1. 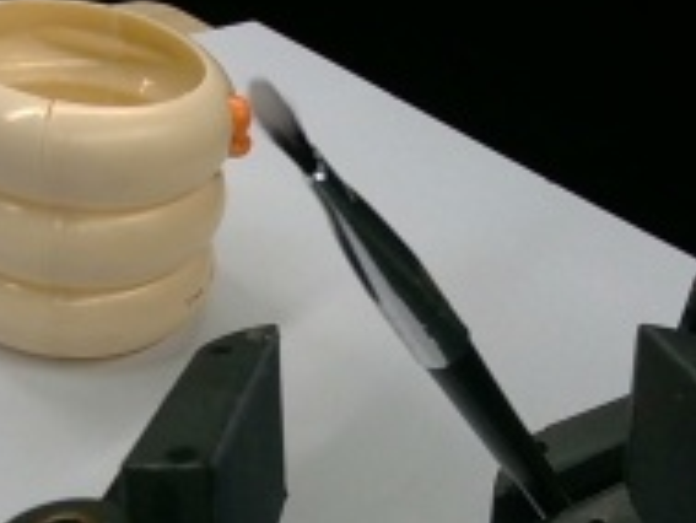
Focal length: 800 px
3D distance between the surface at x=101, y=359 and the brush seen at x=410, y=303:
23.7 centimetres
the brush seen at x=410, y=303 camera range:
8.4 centimetres
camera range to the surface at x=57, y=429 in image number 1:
26.8 centimetres
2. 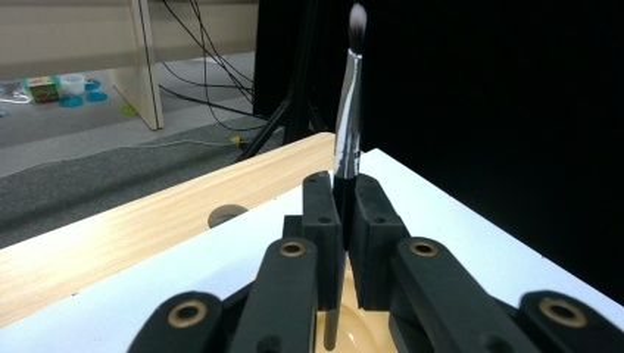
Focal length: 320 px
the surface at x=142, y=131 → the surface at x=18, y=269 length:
146.9 centimetres
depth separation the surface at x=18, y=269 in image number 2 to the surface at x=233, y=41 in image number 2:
135.3 centimetres
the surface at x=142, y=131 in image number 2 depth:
158.6 centimetres
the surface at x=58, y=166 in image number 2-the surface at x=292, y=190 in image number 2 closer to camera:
The surface at x=292, y=190 in image number 2
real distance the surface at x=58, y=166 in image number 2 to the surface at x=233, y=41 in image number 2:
97.2 centimetres
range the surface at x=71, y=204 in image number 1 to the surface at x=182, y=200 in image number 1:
3.8 centimetres
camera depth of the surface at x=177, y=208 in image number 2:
36.4 centimetres
